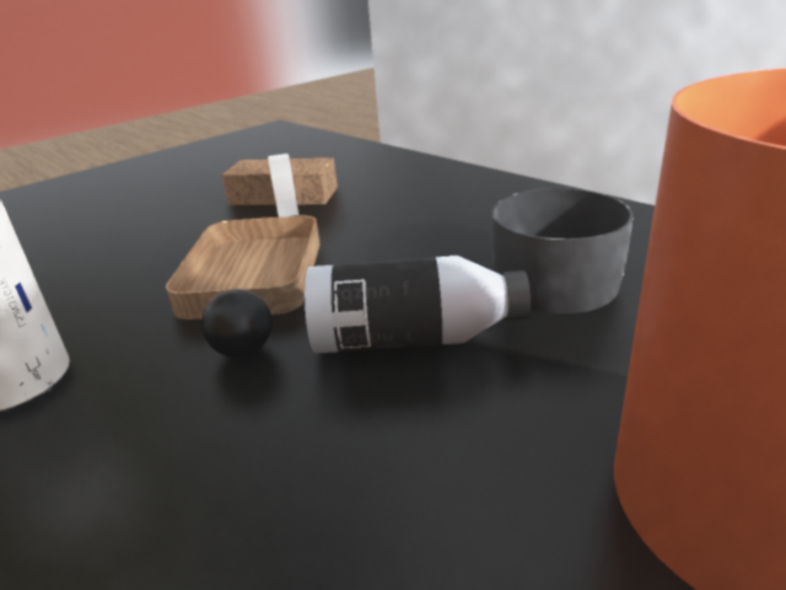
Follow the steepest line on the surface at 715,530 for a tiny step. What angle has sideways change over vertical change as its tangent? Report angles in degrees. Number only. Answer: 0
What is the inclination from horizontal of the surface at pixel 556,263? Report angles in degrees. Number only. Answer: 89
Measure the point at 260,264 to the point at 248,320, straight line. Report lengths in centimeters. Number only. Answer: 14.1
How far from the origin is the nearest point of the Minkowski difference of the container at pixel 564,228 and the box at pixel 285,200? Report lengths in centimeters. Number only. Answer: 22.2
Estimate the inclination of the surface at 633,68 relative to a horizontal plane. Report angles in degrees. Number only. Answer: 90
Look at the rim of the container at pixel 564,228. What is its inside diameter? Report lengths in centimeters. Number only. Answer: 8.8
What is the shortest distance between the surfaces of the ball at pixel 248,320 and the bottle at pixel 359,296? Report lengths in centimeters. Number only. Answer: 2.7
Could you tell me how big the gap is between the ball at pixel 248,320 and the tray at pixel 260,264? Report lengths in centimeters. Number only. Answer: 2.2
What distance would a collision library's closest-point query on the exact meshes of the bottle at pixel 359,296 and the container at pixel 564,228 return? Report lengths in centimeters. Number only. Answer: 1.2
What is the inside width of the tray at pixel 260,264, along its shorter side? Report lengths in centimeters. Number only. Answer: 9.3
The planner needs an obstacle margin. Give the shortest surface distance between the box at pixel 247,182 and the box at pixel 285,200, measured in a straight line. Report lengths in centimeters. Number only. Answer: 1.6
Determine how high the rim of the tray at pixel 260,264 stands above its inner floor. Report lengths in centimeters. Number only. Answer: 2.0
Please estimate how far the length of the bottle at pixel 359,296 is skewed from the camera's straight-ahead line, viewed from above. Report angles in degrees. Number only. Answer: 88
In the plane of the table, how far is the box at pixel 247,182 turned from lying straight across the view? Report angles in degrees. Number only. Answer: 10
